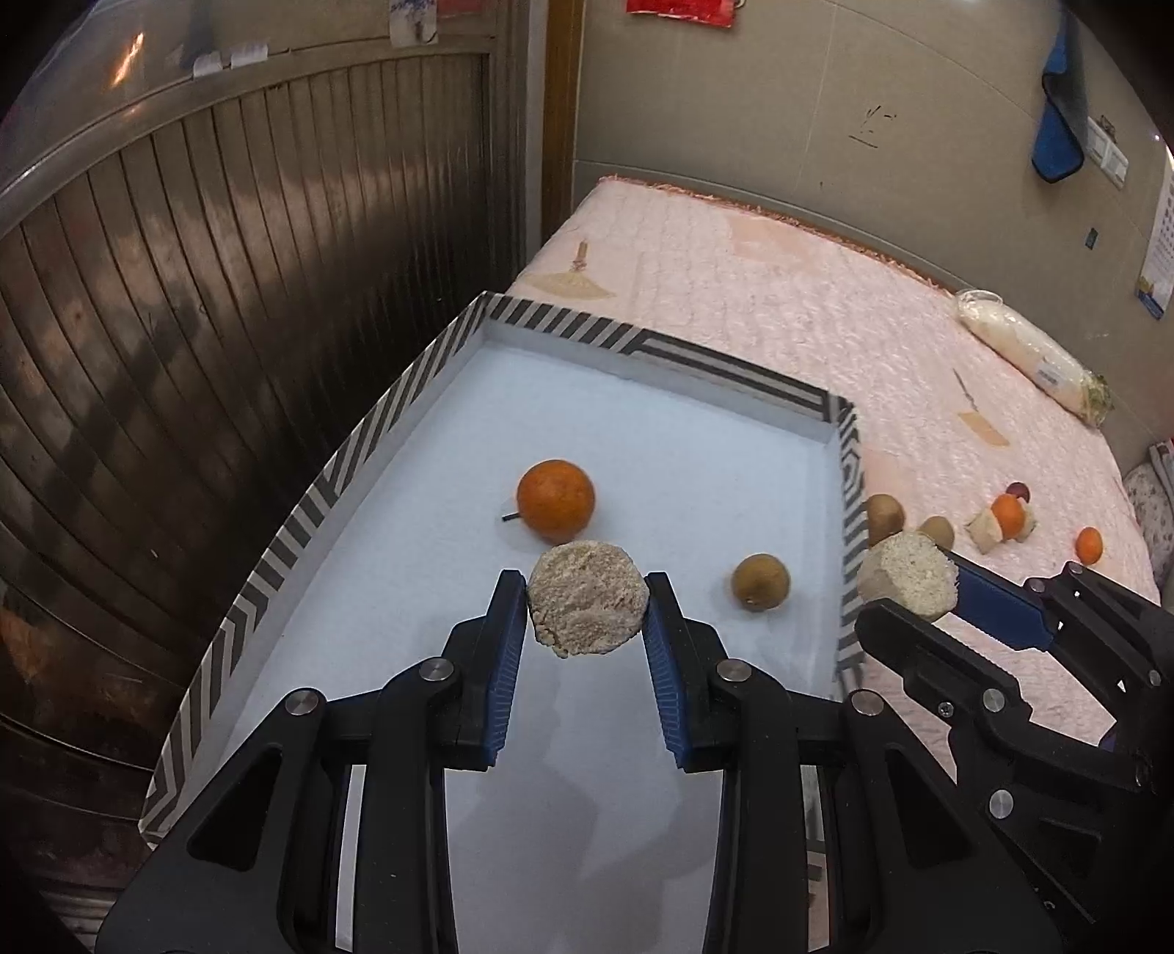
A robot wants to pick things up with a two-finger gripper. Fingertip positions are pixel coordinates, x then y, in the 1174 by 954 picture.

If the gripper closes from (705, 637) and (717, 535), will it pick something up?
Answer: No

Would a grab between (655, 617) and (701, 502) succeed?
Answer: No

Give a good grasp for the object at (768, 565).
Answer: [[716, 555], [787, 629]]

